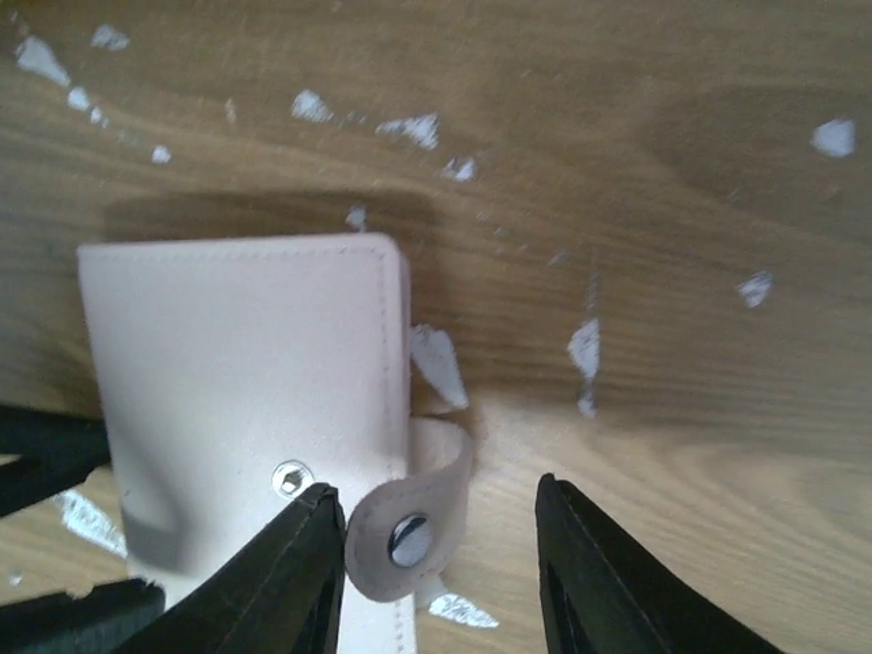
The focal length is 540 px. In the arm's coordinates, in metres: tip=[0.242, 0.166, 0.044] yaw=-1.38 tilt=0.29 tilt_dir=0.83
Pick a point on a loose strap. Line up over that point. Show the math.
Loose strap: pixel (424, 497)
Spot straight below the gripper: (440, 512)
Offset right in the picture ≈ -0.003 m
Offset up in the picture ≈ 0.004 m
Picture right, in the arm's axes = (cos(yaw), sin(yaw)) = (cos(-1.38), sin(-1.38)) = (0.190, -0.982)
Picture up, in the arm's axes = (-sin(yaw), cos(yaw)) = (0.982, 0.190)
Move = offset right × picture right + offset up × picture up = -0.003 × (0.190, -0.982) + 0.004 × (0.982, 0.190) = (0.003, 0.004) m
Goal = tip + move = (0.242, 0.166) + (0.003, 0.004) = (0.245, 0.170) m
Length of the move = √(0.003² + 0.004²) = 0.005 m
Lined up before moving (within 0.02 m)? 0.005 < 0.02, so yes
